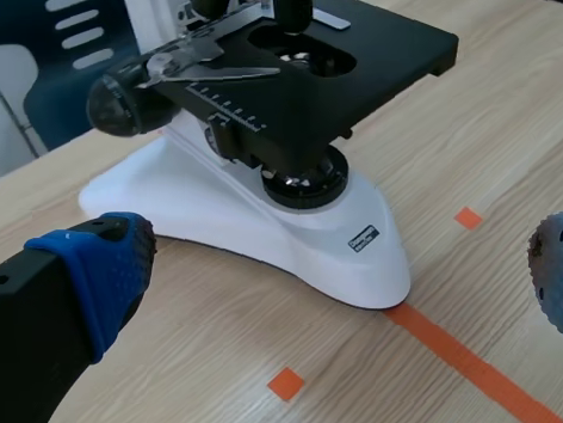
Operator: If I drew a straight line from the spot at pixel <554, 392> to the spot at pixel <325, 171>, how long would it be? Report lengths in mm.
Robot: 217
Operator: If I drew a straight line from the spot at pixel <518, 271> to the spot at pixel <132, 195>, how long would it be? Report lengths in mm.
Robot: 323
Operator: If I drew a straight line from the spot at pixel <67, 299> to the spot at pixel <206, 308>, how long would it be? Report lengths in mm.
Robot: 295
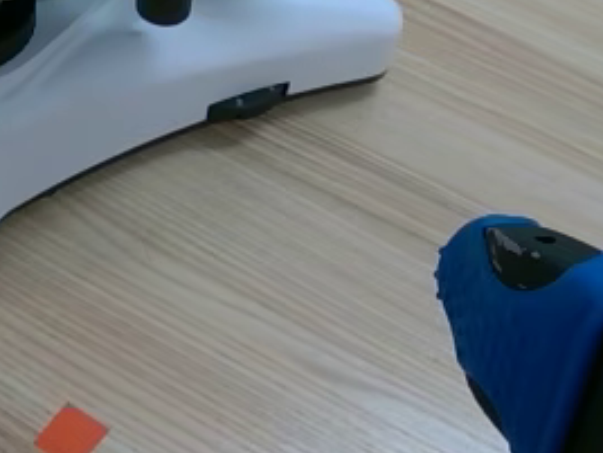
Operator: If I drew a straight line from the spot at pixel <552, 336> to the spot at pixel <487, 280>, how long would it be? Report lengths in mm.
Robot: 14
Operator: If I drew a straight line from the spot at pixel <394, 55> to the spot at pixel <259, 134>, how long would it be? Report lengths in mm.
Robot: 96
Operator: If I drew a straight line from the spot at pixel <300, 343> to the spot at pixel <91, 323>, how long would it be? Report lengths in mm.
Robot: 82
